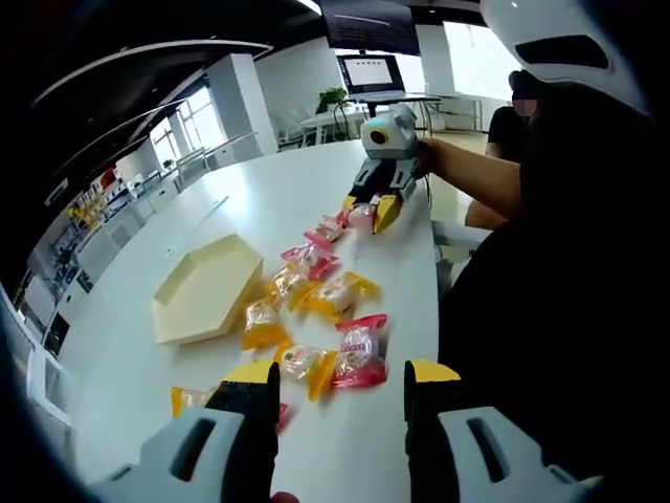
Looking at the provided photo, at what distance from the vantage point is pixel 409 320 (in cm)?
20.7

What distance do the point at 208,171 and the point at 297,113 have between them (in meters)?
1.30

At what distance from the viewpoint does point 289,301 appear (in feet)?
0.77

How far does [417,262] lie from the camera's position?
26.2 centimetres

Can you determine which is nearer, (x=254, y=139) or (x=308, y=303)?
(x=308, y=303)

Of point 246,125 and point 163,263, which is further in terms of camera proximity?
point 246,125

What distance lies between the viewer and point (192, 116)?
3.52 metres

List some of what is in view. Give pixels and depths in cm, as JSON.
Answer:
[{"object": "cream hexagonal bowl", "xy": [203, 291], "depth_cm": 28.8}]

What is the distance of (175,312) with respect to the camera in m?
0.26

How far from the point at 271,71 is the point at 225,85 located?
2.887ft

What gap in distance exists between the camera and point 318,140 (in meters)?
2.07

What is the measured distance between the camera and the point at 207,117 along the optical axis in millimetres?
3490

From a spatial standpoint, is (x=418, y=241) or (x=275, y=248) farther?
(x=275, y=248)

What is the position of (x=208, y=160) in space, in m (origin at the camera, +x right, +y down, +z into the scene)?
(-1.657, -1.180, 2.197)

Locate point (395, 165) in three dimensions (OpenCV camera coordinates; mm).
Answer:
(82, -139, 312)

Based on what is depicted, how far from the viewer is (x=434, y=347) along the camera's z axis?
178mm

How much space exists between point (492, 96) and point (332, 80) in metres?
2.85

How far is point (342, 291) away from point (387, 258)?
0.09 metres
